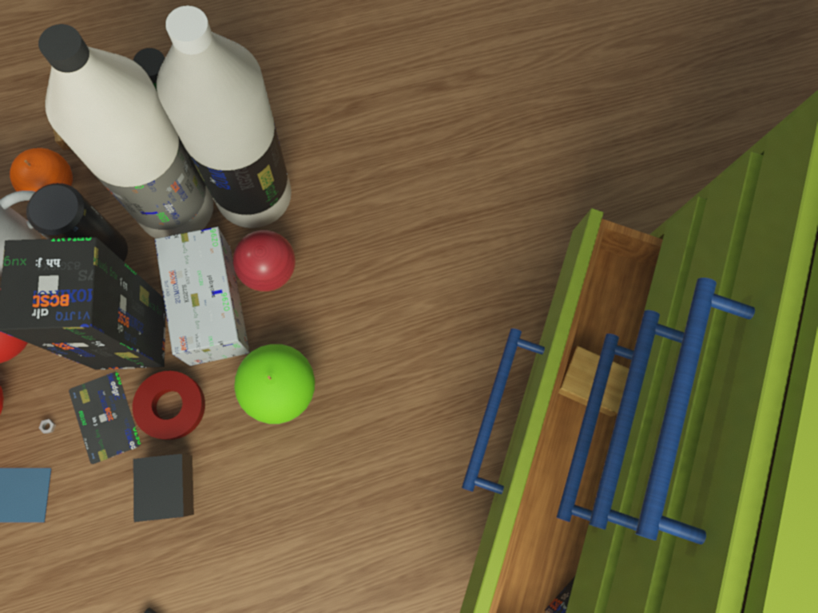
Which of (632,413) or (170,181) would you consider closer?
(632,413)

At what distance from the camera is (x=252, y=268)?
0.727m

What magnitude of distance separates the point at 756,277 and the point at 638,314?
0.278 m

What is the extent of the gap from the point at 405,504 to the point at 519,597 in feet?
0.527

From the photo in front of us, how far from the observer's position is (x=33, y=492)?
71.6cm

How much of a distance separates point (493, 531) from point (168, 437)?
35.0 cm

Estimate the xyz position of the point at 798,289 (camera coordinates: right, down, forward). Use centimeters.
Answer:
(21.6, -1.0, 38.5)

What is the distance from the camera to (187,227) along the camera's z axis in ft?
2.518

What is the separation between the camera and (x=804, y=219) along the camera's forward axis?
39.5cm

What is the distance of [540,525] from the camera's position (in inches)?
25.33

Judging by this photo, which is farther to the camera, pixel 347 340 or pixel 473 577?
pixel 347 340

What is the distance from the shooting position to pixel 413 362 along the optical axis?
775 millimetres

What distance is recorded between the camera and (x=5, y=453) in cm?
72.6

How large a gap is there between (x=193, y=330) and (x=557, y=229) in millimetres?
429

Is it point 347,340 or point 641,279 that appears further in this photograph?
point 347,340

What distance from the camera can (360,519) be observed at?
0.732 metres

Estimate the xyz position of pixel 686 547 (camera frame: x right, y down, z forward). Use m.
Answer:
(0.157, 0.137, 0.393)
